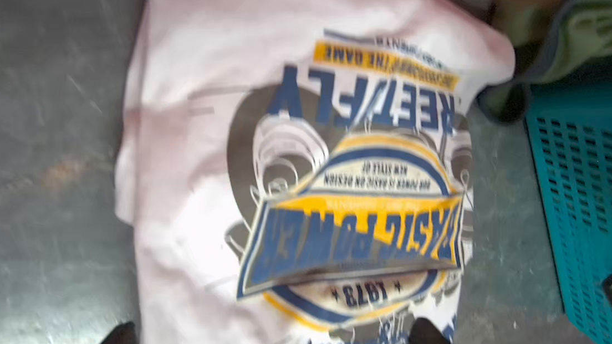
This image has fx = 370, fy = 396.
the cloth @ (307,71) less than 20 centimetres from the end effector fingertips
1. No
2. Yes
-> 2. Yes
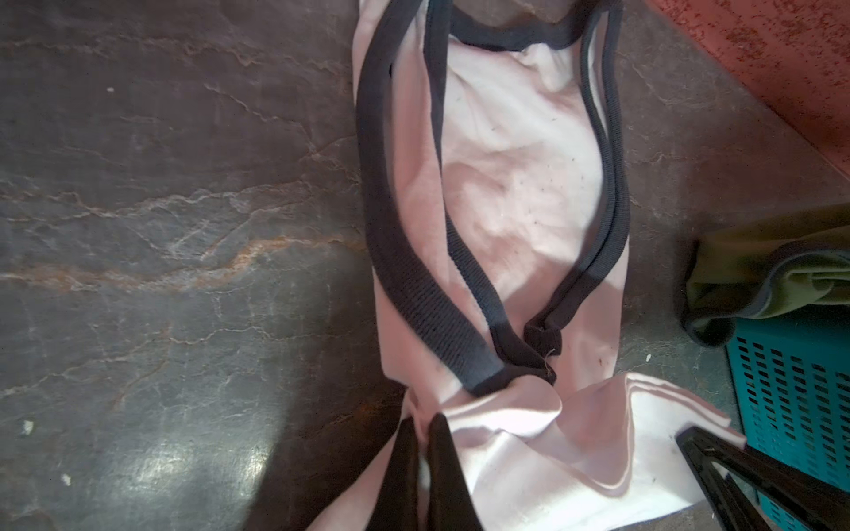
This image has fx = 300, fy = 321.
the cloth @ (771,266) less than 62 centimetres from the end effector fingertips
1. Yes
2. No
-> 1. Yes
